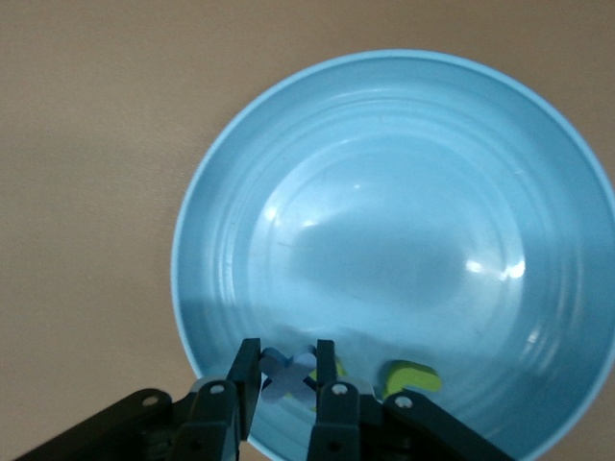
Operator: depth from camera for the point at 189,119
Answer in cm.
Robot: 19.5 cm
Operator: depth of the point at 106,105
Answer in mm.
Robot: 198 mm
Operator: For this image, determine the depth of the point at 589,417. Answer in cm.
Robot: 18.6 cm
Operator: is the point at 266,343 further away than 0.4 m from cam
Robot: No
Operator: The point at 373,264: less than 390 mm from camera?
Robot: Yes
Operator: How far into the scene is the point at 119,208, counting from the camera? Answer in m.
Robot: 0.199 m
